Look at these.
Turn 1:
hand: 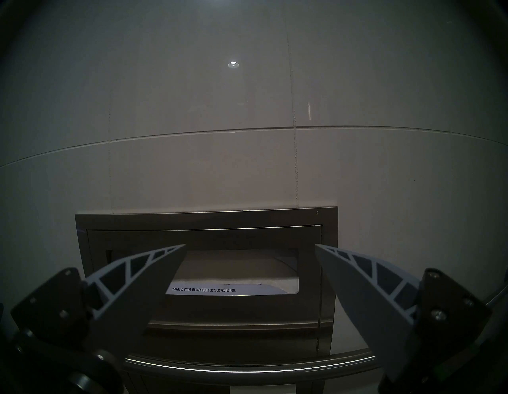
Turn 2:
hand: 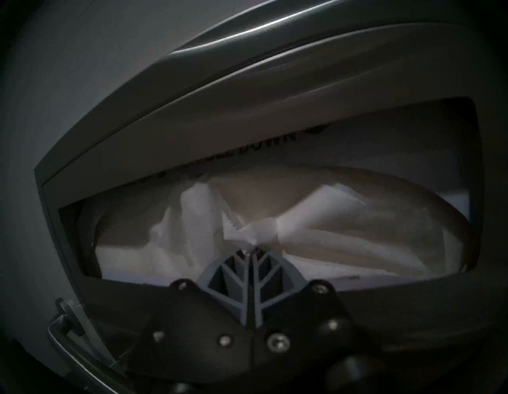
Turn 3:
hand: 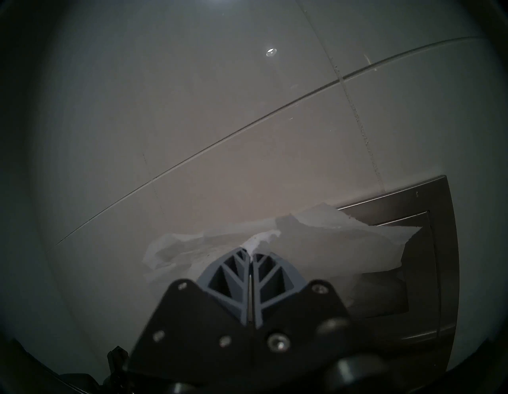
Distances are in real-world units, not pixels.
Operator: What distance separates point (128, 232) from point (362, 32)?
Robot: The direct distance between point (128, 232) and point (362, 32) works out to 473 millimetres.
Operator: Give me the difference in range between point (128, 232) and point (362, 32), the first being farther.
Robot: The offset in depth of point (128, 232) relative to point (362, 32) is 206 millimetres.
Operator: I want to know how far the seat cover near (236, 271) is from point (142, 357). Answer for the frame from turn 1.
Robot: The distance of the seat cover near (236, 271) from point (142, 357) is about 226 millimetres.
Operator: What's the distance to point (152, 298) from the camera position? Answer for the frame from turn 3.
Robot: The camera sees point (152, 298) at a depth of 371 millimetres.
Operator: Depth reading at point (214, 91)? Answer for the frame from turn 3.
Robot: Judging by eye, point (214, 91) is 234 millimetres from the camera.
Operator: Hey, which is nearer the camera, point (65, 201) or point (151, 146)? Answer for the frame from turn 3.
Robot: Of point (65, 201) and point (151, 146), the camera is closer to point (151, 146).
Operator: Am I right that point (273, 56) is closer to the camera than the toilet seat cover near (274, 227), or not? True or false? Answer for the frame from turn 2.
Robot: true
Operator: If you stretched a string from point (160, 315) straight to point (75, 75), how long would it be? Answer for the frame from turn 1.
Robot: Point (75, 75) lies at a distance from point (160, 315) of about 493 millimetres.
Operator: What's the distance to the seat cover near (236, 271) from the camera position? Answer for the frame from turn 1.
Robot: Measured from the camera, the seat cover near (236, 271) is 316 millimetres away.
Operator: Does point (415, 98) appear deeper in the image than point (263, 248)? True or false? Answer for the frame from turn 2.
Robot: false
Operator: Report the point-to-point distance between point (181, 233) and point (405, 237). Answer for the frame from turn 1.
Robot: A straight line from point (181, 233) to point (405, 237) would be 384 millimetres long.
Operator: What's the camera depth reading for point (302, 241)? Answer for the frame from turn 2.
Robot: In camera coordinates, point (302, 241) has a depth of 108 millimetres.
